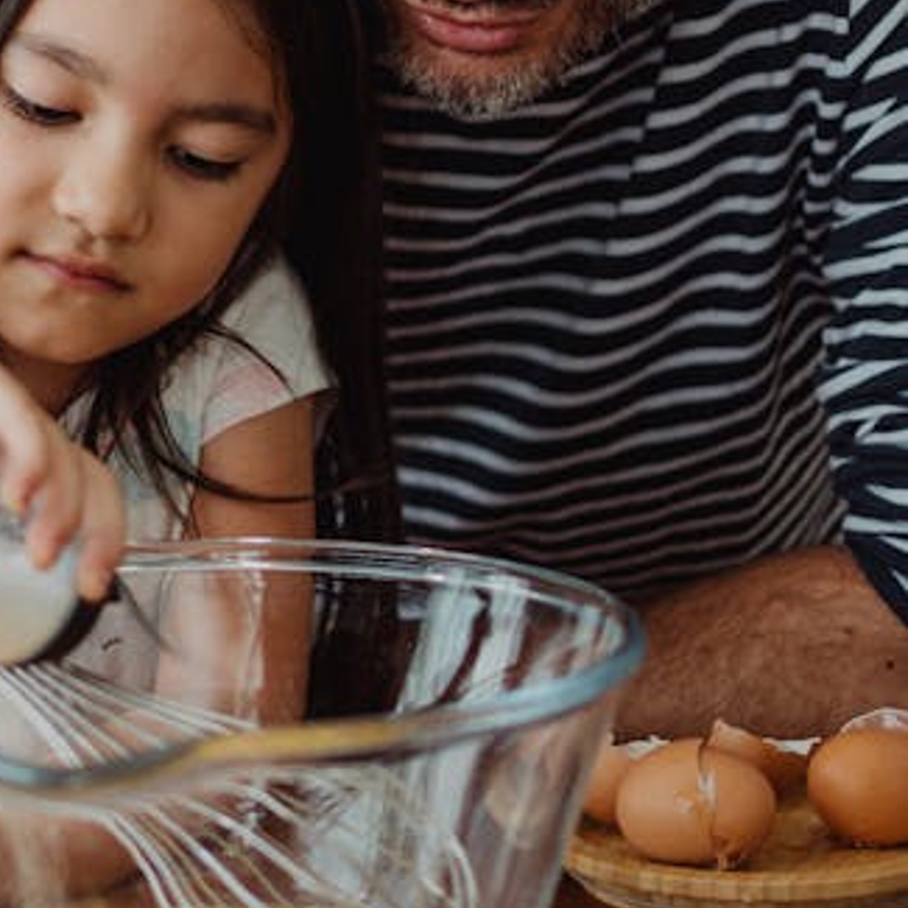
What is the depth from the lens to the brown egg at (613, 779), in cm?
114.1
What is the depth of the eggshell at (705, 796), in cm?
108.8
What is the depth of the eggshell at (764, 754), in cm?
117.7
